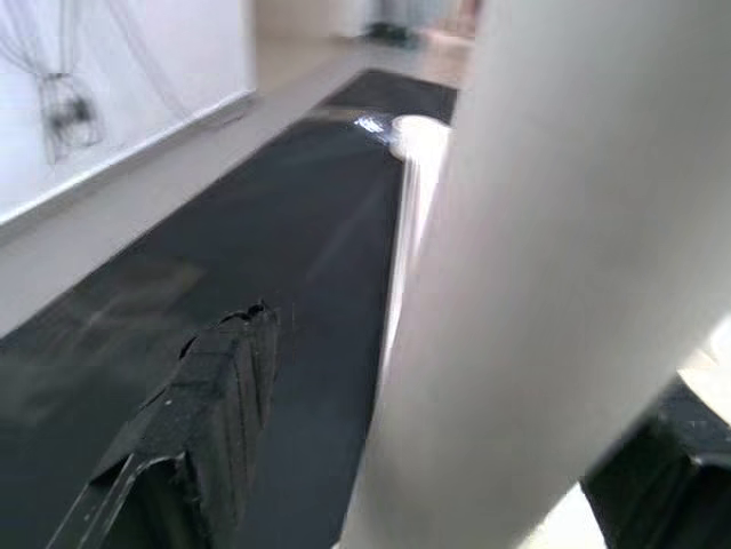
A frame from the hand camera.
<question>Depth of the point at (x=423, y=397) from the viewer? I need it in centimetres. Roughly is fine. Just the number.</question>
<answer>7</answer>
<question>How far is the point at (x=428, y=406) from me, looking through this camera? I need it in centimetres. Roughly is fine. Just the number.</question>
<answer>7</answer>
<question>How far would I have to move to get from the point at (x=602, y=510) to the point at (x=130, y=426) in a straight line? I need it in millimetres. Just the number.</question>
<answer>73</answer>
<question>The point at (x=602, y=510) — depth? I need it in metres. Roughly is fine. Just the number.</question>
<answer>0.07</answer>
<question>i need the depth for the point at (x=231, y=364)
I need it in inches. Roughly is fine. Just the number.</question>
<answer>3</answer>
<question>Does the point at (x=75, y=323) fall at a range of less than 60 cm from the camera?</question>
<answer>Yes.</answer>
